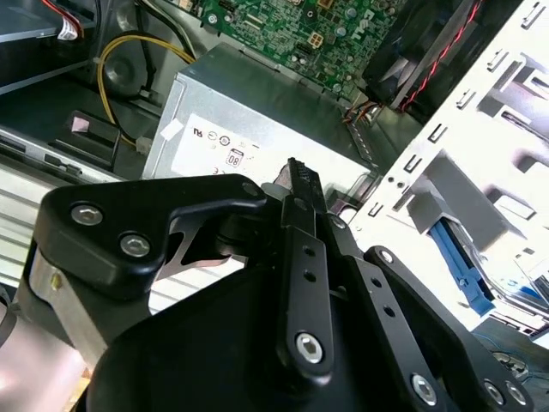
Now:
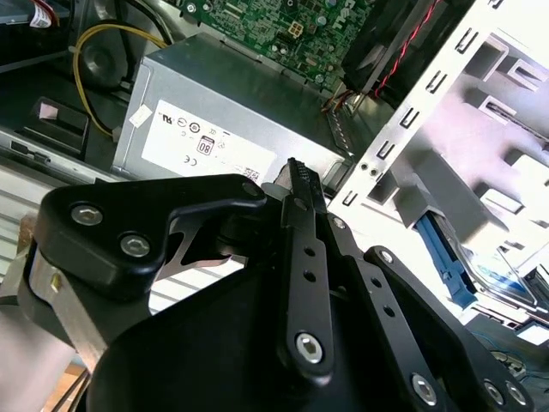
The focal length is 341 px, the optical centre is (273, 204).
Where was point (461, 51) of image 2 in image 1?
[491, 69]
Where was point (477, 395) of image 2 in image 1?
on the gripper
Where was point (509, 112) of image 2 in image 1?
[524, 121]
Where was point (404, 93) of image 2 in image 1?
[432, 108]
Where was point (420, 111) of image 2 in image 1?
[448, 126]
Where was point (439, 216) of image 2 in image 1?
[453, 223]
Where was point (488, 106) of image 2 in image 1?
[503, 115]
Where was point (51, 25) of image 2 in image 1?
[77, 37]
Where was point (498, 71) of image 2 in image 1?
[514, 81]
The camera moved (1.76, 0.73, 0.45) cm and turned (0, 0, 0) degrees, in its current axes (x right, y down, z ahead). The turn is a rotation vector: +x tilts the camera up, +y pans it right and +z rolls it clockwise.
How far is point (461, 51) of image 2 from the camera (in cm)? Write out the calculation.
Same point in image 1: (491, 69)
Lens distortion: small
Corrected for the turn = (491, 69) rotated by (0, 0, 0) degrees = (491, 69)
Disparity in x = 491 − 461 = 30 px
Pixels from centre = 491 − 273 = 218 px
Depth = (focal length × move right − pixels from centre × move ahead) / disparity = (341 × 1.76 − 218 × 0.45) / 30 = (600.16 − 98.1) / 30 = 502.06 / 30 = 16.7 cm
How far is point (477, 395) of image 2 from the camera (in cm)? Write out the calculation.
Same point in image 1: it moves with the camera, so can't triangulate
Depth ≈ 7.2 cm
